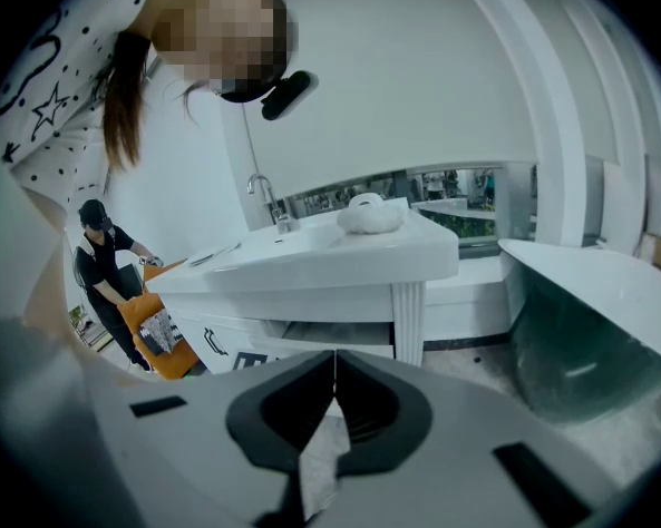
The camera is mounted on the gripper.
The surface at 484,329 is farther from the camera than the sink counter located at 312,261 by 45 cm.
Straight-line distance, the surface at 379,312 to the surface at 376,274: 10 cm.
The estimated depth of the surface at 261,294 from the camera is 32 cm.
